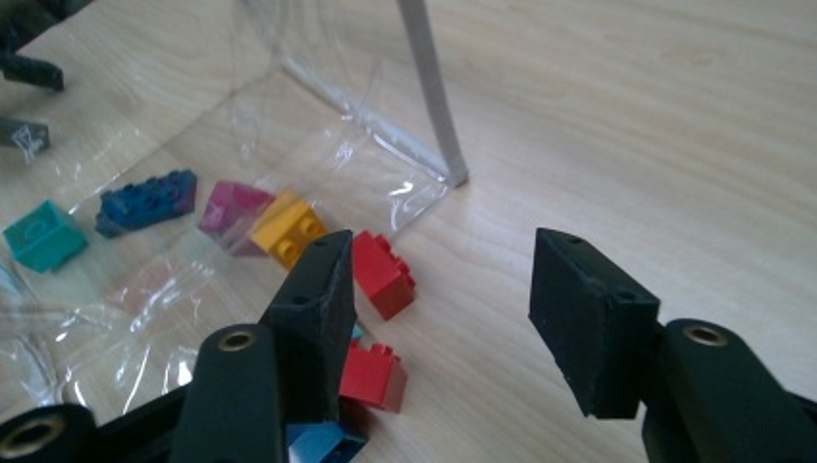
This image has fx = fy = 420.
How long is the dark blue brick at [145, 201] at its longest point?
Approx. 6.5 cm.
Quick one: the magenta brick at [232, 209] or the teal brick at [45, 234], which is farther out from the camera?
The teal brick.
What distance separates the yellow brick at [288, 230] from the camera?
Approx. 20.8 cm.
